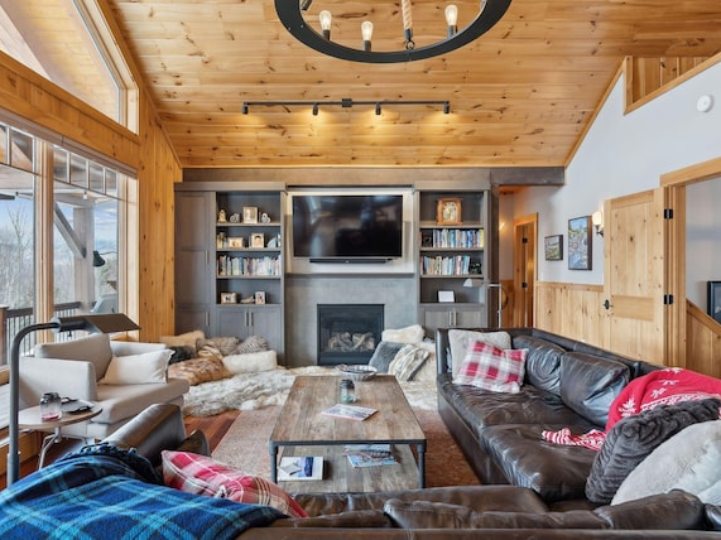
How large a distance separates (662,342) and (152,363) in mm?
4461

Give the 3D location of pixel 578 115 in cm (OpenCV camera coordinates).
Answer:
(265, -187, 521)

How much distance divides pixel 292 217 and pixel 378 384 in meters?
3.08

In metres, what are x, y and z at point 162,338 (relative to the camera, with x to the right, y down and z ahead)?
(-2.41, 0.84, 5.11)

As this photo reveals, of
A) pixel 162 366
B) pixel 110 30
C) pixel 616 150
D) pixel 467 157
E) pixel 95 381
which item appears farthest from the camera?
pixel 467 157

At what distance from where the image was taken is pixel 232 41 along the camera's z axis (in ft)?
13.9

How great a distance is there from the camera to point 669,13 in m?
4.11

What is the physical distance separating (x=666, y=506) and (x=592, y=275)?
473 cm

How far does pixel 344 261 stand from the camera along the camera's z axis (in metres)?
5.69

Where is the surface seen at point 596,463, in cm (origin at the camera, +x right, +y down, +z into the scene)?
(91, 75, 165)

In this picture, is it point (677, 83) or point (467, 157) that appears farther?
point (467, 157)

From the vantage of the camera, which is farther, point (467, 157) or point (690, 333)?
point (467, 157)

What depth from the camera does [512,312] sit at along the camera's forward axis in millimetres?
7884

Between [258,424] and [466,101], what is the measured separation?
413 centimetres

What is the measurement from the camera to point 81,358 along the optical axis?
3.08 metres

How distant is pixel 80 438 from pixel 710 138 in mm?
5272

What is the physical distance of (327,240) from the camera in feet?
18.3

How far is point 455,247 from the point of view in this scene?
5.65m

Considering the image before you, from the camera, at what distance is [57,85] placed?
3.35 meters

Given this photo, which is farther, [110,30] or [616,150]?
[616,150]

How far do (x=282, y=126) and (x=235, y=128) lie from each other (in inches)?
23.0

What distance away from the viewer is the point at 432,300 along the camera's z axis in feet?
19.3

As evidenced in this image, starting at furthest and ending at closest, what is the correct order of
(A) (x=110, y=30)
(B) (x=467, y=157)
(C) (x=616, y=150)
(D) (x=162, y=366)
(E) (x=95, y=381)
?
(B) (x=467, y=157), (C) (x=616, y=150), (A) (x=110, y=30), (D) (x=162, y=366), (E) (x=95, y=381)
